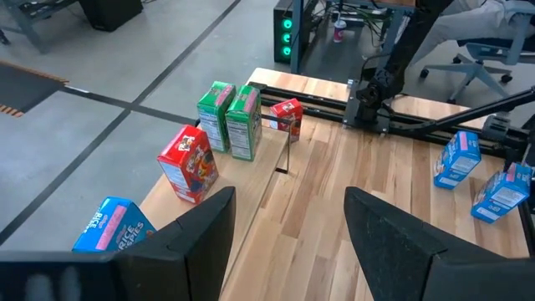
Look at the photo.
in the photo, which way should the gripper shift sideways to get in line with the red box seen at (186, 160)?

left

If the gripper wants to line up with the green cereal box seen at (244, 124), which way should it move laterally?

left

